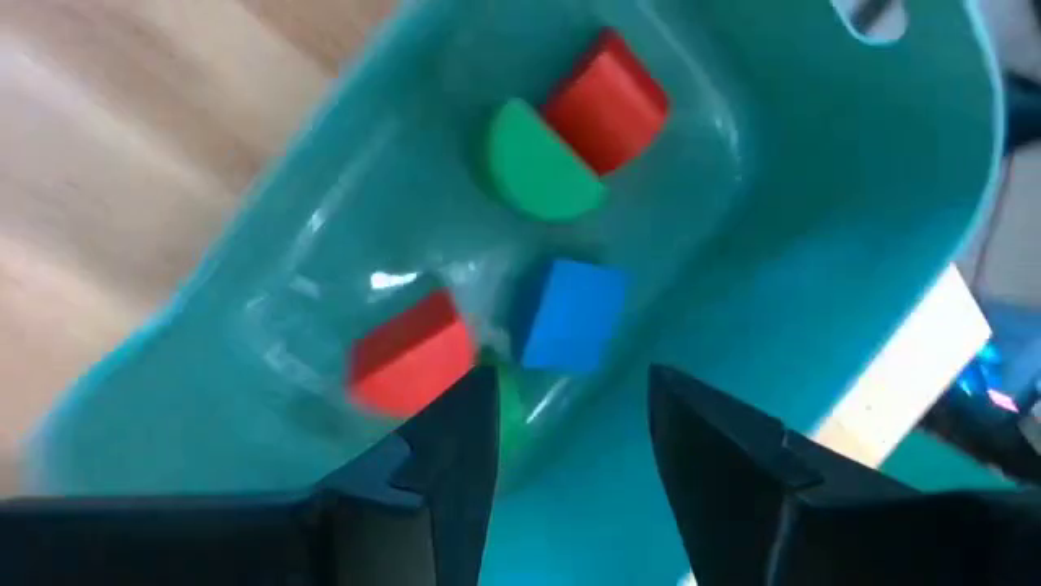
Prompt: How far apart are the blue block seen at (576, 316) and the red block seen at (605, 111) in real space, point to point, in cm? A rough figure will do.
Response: 7 cm.

